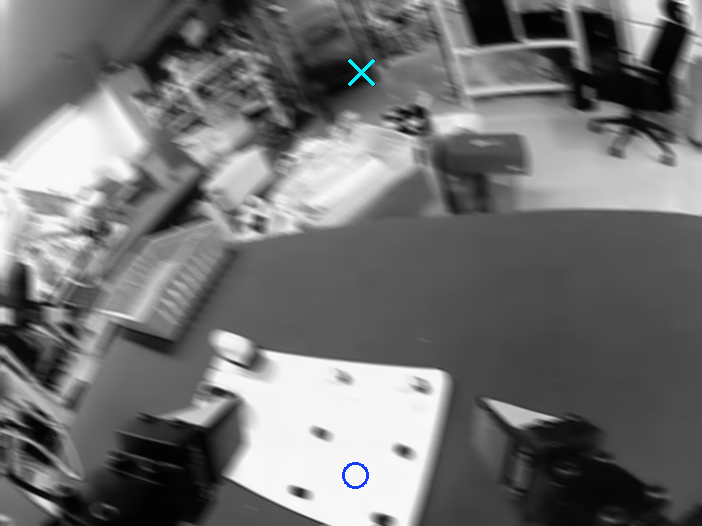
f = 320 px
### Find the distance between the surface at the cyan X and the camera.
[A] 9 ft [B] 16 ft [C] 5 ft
B

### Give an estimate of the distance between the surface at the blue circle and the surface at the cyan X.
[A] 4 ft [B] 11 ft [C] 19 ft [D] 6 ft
C

